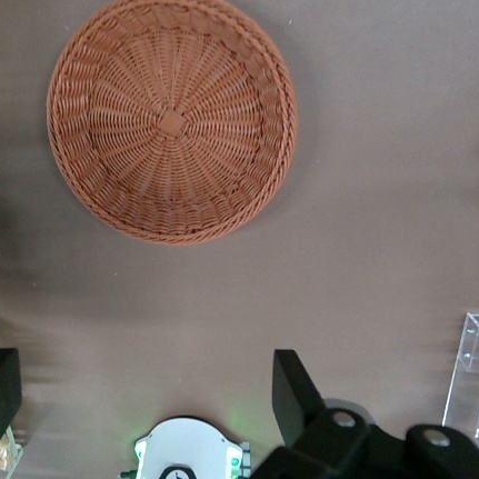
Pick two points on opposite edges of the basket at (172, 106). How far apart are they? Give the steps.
Actual size ≈ 28.7 cm
Edges: (48, 116), (296, 116)
Apparent size = 296 − 48 = 248 px
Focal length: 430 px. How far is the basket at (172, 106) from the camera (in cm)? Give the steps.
Distance = focal length × actual size / apparent size = 430 × 28.7 / 248 = 49.8 cm
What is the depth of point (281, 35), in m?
0.49
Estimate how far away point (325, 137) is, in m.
0.53
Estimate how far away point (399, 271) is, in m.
0.58
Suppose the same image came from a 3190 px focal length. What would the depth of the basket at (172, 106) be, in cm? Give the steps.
Distance = focal length × actual size / apparent size = 3190 × 28.7 / 248 = 369.2 cm
